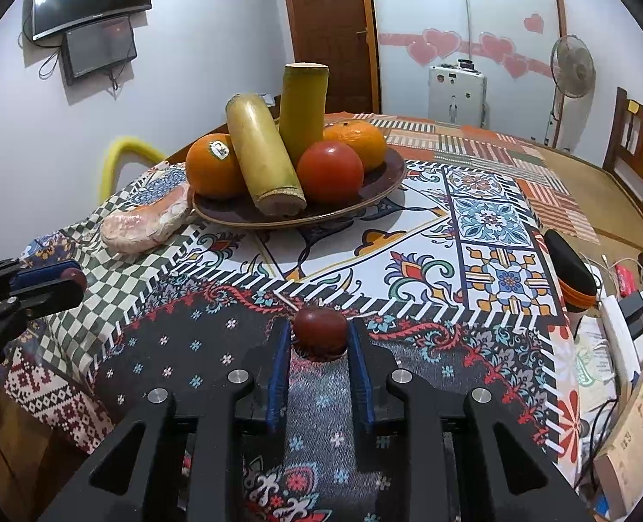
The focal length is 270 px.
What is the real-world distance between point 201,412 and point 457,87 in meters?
1.79

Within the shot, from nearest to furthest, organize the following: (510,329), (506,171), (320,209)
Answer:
(510,329) < (320,209) < (506,171)

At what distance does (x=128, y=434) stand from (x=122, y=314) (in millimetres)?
137

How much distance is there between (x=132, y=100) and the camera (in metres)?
0.94

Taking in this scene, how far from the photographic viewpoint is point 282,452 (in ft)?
0.28

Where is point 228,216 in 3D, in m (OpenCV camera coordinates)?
(-0.073, -0.035, 0.198)

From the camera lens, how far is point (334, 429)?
0.310 feet

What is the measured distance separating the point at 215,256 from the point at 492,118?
7.098ft

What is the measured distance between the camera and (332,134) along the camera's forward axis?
20.7 centimetres

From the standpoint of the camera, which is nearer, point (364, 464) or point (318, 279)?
point (364, 464)

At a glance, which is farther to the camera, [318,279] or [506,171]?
[506,171]

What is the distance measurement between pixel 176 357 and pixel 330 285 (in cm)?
9.7

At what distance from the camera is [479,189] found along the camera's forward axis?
0.23m

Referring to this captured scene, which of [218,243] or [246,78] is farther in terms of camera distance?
[246,78]

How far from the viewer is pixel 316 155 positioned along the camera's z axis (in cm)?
17.4

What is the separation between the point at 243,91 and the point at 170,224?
213.8cm

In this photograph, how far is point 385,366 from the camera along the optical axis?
8.8 cm

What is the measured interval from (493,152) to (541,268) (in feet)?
2.88

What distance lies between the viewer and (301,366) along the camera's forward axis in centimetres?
11.8

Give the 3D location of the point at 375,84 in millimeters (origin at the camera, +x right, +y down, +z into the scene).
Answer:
(411, -1331, 1667)

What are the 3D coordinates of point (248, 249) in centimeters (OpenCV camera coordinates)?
(-5.2, -0.9, 18.7)

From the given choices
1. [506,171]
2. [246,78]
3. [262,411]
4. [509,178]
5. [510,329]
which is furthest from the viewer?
[246,78]

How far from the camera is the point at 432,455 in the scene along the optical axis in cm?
4.6
